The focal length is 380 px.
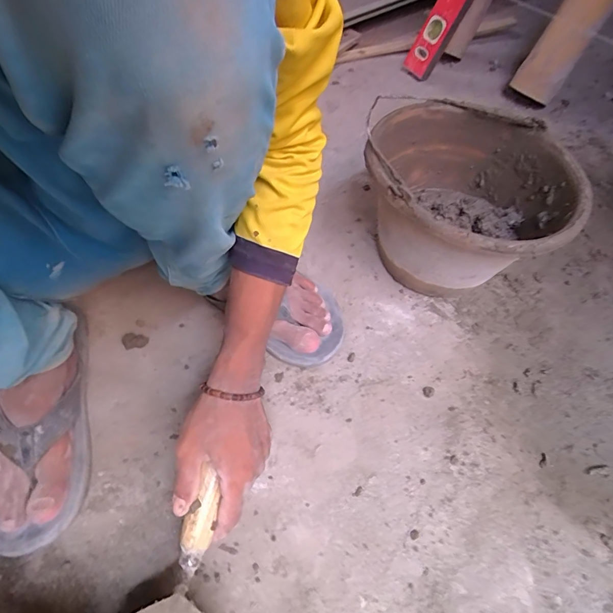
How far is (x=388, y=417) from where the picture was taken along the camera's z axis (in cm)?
43.0

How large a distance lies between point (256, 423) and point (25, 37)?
0.304m

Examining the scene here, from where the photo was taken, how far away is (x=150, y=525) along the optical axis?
1.215 ft

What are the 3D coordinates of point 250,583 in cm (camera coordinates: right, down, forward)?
(-5.2, 25.5, 34.7)

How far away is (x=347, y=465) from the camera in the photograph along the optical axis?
1.317 ft

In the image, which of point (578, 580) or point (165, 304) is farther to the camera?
point (165, 304)

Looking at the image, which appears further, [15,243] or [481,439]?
[481,439]

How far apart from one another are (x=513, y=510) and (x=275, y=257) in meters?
0.346

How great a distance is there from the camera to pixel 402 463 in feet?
1.319

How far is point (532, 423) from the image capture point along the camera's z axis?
0.429m

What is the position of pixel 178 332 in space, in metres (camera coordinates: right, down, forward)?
(-0.164, 0.033, 0.484)

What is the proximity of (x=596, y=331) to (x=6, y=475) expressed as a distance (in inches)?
27.14

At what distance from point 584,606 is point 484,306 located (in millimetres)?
317

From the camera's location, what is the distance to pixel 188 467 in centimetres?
32.7

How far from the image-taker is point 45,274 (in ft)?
1.157

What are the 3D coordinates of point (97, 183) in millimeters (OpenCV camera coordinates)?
(-114, -67, 206)

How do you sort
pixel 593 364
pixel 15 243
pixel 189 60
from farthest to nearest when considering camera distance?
1. pixel 593 364
2. pixel 15 243
3. pixel 189 60

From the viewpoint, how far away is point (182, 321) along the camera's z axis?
491 mm

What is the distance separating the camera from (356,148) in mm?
706

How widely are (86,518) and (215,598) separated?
0.149m

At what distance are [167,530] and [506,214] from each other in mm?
536

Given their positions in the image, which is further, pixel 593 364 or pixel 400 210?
pixel 593 364

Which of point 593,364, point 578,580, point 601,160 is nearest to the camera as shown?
point 578,580
